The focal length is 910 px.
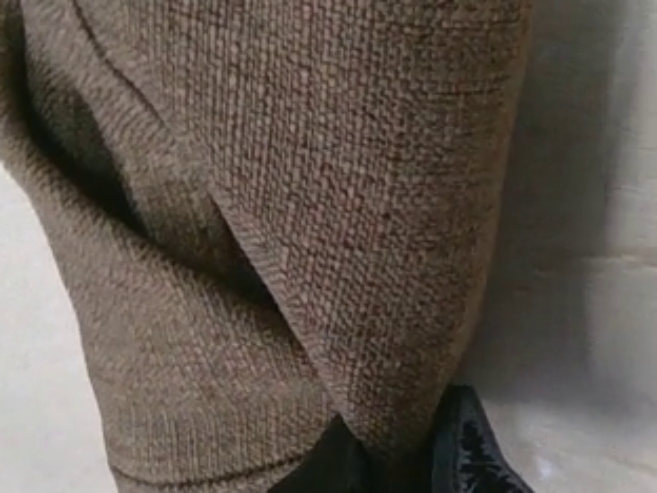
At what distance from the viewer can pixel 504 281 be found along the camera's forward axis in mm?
140

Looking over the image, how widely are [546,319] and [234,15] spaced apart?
70 millimetres

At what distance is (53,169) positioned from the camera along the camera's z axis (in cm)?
13.1

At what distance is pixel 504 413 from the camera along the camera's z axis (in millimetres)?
153

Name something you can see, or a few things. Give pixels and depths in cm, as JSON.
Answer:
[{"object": "folded cloth", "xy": [279, 57], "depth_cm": 10.0}]

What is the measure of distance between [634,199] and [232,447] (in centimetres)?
7.3

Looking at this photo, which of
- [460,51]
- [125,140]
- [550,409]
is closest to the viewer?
[460,51]

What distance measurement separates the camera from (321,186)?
10.7 cm

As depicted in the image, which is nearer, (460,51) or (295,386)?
(460,51)

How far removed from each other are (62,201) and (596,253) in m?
0.076

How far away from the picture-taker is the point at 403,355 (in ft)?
0.386

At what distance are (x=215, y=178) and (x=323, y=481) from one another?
38 mm

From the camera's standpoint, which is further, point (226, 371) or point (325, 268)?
point (226, 371)

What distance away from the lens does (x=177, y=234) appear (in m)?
0.127

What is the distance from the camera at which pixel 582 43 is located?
0.117 meters

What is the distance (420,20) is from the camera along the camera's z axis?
98 millimetres

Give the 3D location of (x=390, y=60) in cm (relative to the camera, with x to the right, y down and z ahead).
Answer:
(0.7, -2.0, 10.0)

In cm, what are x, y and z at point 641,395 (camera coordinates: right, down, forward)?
(5.0, 2.4, 13.9)
